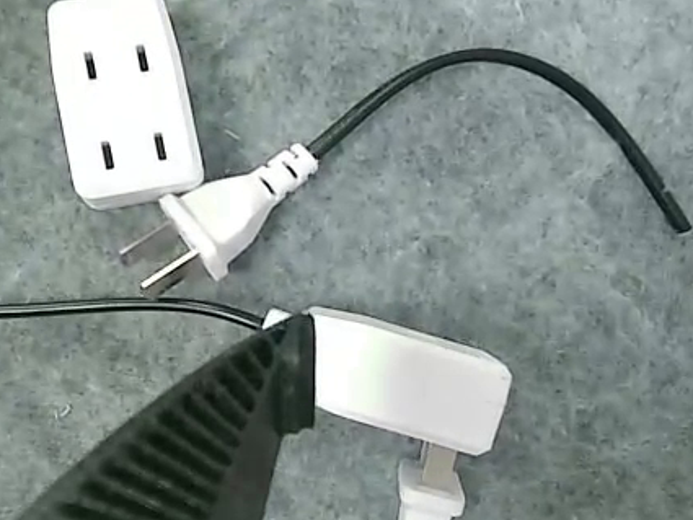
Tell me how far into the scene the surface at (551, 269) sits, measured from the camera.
19.4 centimeters
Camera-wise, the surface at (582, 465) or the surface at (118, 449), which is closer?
The surface at (118, 449)
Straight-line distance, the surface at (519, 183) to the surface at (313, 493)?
9.6 centimeters
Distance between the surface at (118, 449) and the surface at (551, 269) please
13.1 centimeters
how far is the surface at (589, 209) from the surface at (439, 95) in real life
5.1 centimeters
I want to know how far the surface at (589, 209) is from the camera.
19.5 centimeters
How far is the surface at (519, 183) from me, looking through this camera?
19.5 centimeters
